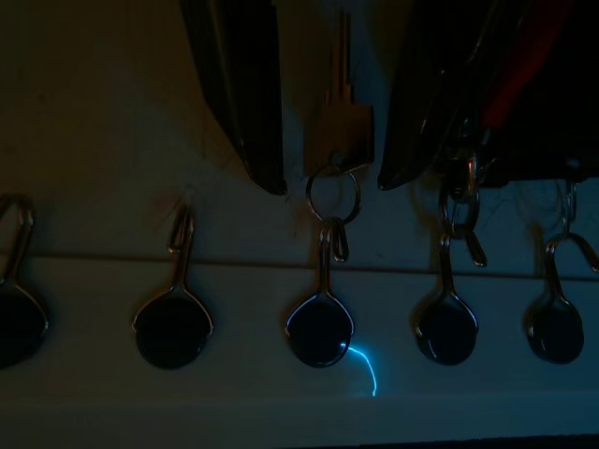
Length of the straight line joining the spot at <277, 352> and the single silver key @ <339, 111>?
They're about 0.070 meters apart.
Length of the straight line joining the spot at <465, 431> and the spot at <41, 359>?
They're about 0.128 meters apart.
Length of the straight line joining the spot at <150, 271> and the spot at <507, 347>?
They're about 0.114 meters apart.
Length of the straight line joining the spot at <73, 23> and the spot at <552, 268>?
They're about 0.160 meters apart.
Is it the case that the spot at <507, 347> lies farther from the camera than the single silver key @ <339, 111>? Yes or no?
yes
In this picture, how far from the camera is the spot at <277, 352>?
Approximately 0.107 meters.
